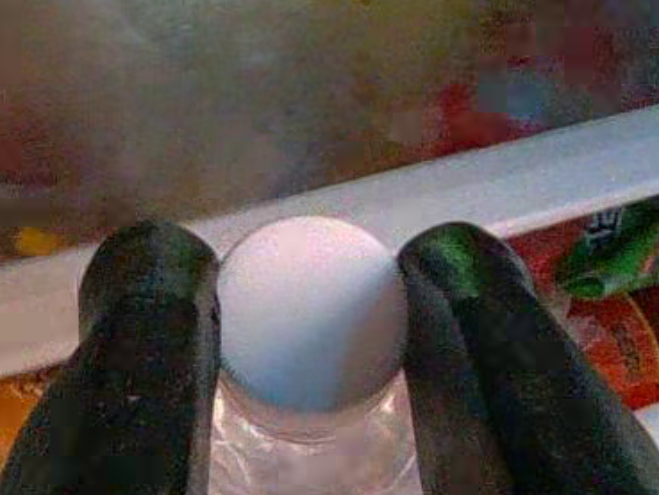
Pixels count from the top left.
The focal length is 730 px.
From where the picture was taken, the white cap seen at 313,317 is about 10 centimeters away.
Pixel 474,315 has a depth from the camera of 8 centimeters.
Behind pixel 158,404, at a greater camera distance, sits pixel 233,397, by 3 centimeters.
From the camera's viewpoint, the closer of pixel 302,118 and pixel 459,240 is pixel 459,240.
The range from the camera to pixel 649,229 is 39 centimeters.
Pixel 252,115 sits 36 centimeters from the camera.
